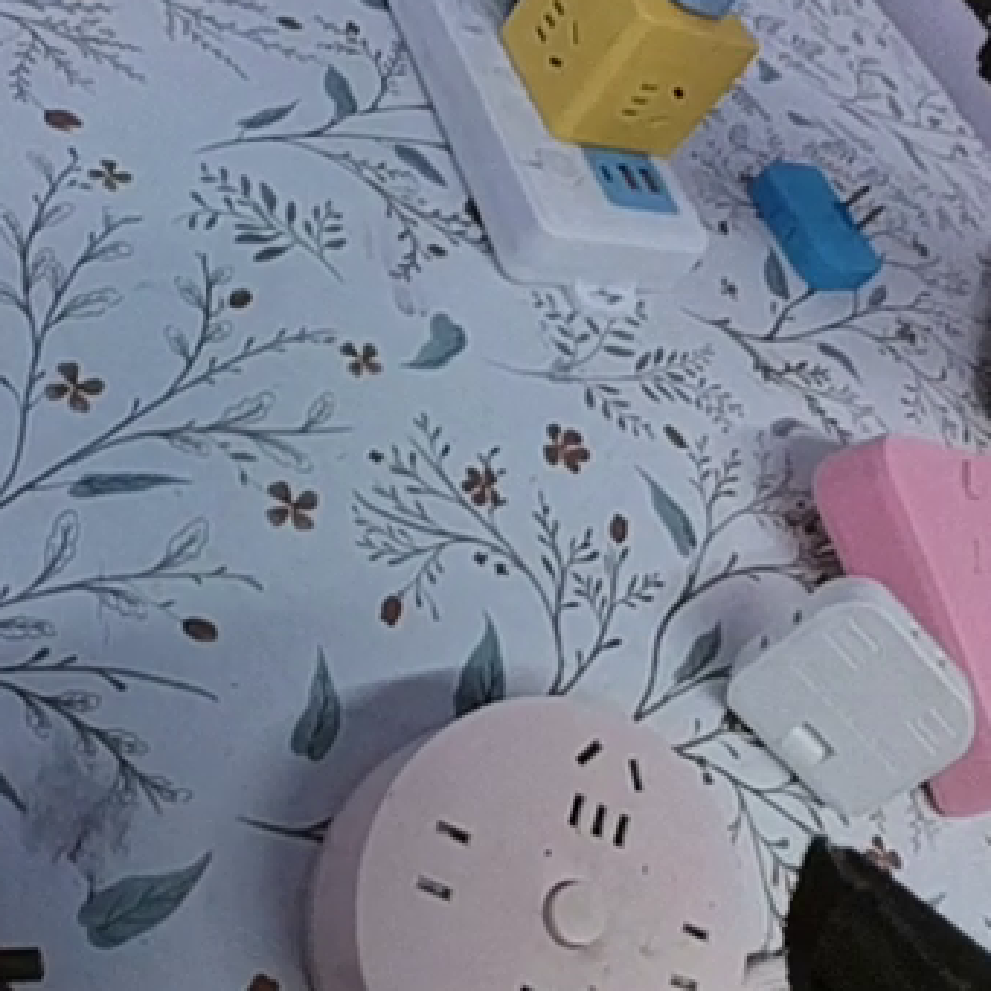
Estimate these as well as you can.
### For someone facing the lens head-on, which arm, left or right, could reach the white socket block at (847, 690) without crossing their body? Format: JSON
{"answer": "left"}

### If you were aiming the camera, would you swing it right or left to put the white socket block at (847, 690) dead centre? Format: JSON
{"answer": "right"}

